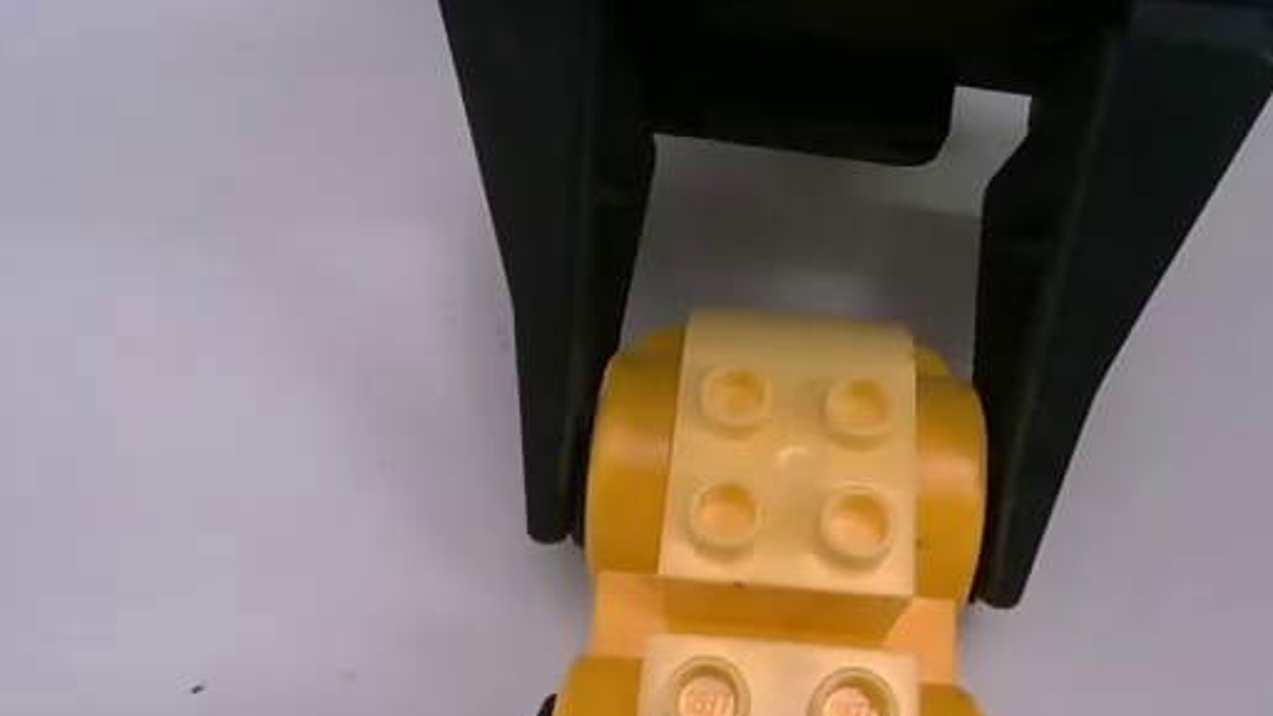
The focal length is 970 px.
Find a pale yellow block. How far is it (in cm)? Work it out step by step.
Position in the image: (794, 456)
Edge pixels: (673, 443), (916, 463)
Apparent size = sqrt((916 - 673)^2 + (463 - 443)^2) = 244 px
Actual size ≈ 3.2 cm
Distance = focal length * actual size / apparent size = 970 * 3.2 / 244 = 12.7 cm
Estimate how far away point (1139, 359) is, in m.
0.180
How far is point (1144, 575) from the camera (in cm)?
16.3
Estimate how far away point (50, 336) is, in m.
0.172
